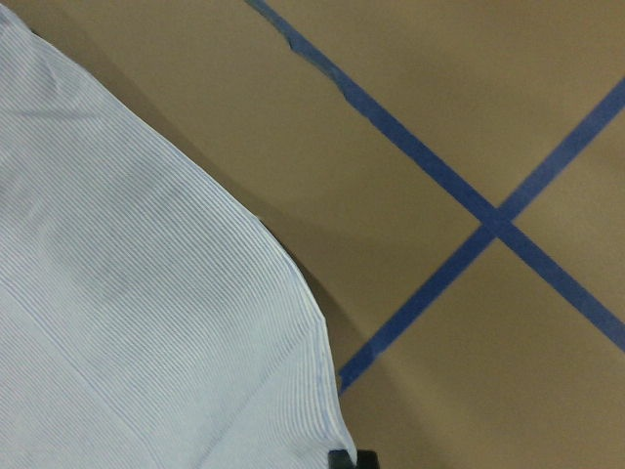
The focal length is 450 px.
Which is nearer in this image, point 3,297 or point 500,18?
point 500,18

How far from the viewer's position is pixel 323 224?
249 millimetres

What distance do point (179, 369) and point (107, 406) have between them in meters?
0.050

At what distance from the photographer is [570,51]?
0.216m

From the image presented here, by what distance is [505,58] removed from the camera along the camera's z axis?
0.223m

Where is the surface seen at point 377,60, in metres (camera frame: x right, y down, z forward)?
(0.033, -0.091, 0.236)

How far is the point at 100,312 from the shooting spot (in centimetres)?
25.9

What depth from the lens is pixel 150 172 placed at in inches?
9.94

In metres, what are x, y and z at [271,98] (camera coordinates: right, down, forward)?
(-0.023, -0.075, 0.250)

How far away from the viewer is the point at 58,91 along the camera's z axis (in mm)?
264

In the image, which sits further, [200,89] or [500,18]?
[200,89]

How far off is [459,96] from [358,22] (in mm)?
65

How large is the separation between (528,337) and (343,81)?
0.538 ft

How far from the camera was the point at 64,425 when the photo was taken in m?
0.262

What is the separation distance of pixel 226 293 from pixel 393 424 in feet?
0.381

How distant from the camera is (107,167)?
25.7 centimetres

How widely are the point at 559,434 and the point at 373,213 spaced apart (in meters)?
0.147

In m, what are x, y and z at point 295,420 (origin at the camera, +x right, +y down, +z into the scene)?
(-0.008, 0.079, 0.190)

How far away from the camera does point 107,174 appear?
257 mm

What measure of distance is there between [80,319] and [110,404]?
0.051 metres

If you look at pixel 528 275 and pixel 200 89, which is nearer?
pixel 528 275
